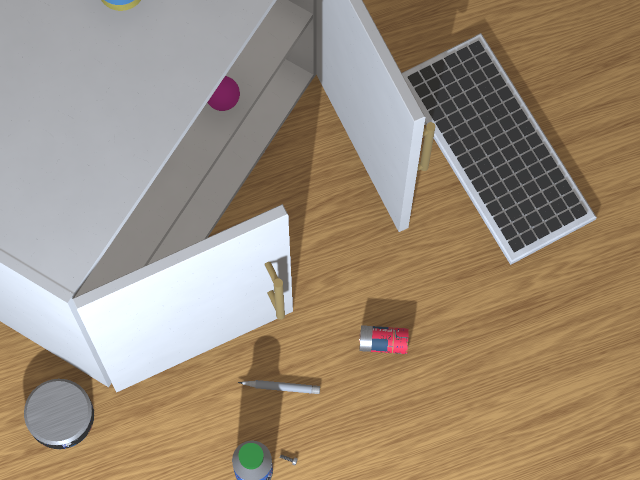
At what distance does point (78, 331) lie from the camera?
2007mm

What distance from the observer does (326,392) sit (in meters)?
2.255

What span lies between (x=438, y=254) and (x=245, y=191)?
0.269 metres

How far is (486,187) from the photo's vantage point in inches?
91.57

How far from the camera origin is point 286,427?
2.241 m

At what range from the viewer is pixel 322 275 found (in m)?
2.303

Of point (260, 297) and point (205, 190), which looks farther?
point (205, 190)

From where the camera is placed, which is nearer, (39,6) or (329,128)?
(39,6)

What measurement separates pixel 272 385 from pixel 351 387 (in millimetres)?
101

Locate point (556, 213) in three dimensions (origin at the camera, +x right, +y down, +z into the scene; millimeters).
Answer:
(310, -35, 2314)

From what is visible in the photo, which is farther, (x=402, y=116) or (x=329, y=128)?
(x=329, y=128)

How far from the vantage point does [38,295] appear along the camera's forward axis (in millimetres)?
1946

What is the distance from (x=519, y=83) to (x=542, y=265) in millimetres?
258

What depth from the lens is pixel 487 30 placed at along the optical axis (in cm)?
241.2

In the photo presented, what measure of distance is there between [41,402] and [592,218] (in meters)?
0.750

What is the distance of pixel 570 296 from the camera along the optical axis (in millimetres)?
2295

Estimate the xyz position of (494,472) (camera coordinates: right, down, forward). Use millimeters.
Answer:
(220, 293, 2223)
